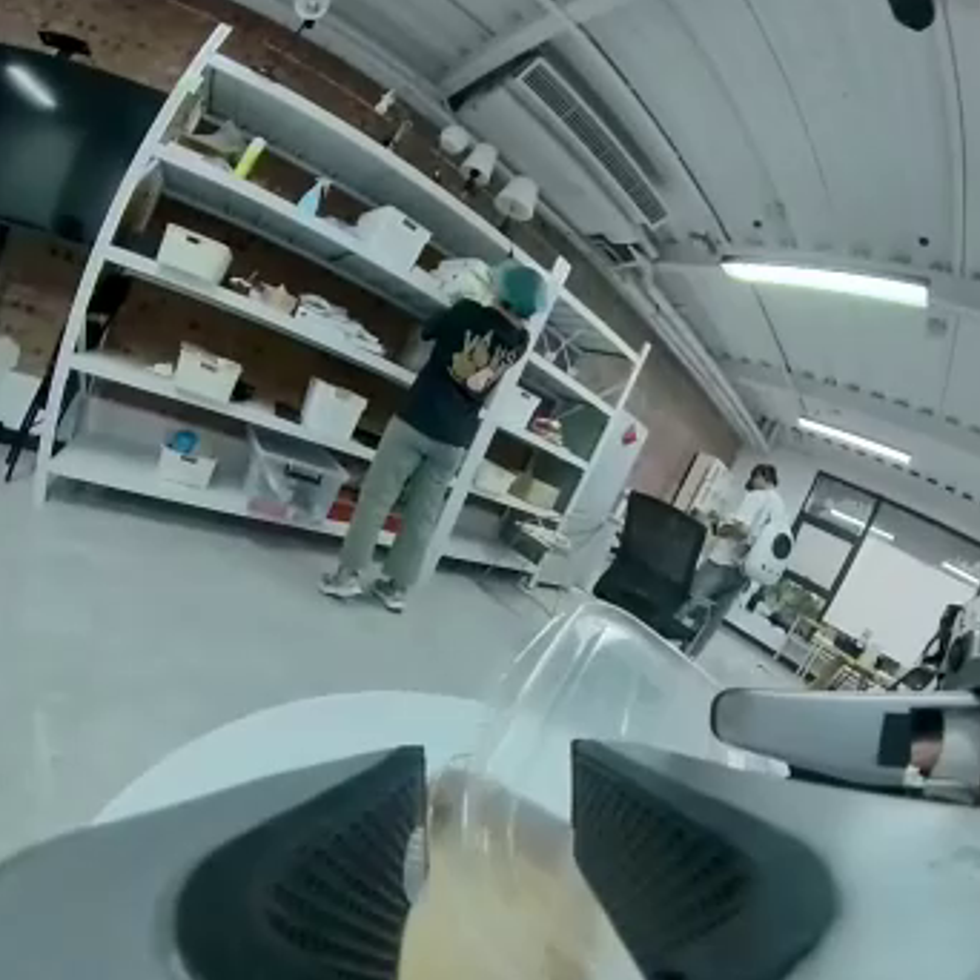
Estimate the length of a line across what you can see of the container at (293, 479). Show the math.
True size ~ 43.1 cm
Edge pixels: (246, 470), (337, 494)
Apparent size = sqrt((337 - 246)**2 + (494 - 470)**2) = 94 px
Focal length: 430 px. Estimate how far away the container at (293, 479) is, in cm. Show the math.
Depth = focal length * true size / apparent size = 430 * 43.1 / 94 = 197.2 cm
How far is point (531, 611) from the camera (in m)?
2.84
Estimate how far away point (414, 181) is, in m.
1.65
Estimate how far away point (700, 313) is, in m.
3.75
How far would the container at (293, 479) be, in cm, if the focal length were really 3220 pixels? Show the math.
Depth = focal length * true size / apparent size = 3220 * 43.1 / 94 = 1476.4 cm
